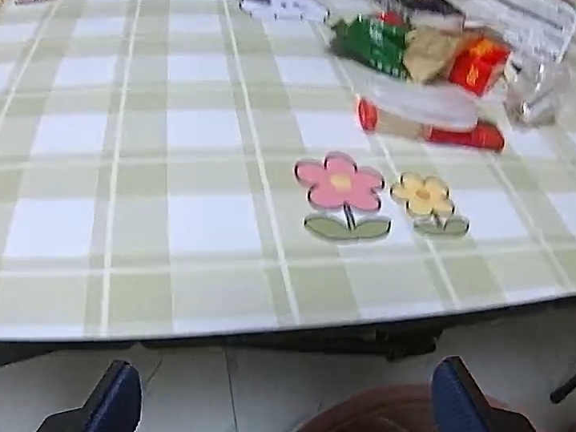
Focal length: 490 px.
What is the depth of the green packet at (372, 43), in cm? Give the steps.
Physical size ≈ 4.6 cm
Edge pixels: (335, 34), (404, 52)
Size in pixels = sqrt((404 - 335)^2 + (52 - 34)^2) = 71 px
Depth = focal length * physical size / size in pixels = 490 * 4.6 / 71 = 31.7 cm
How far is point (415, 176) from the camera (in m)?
0.235
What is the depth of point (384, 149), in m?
0.247
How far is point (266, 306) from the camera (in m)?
0.172
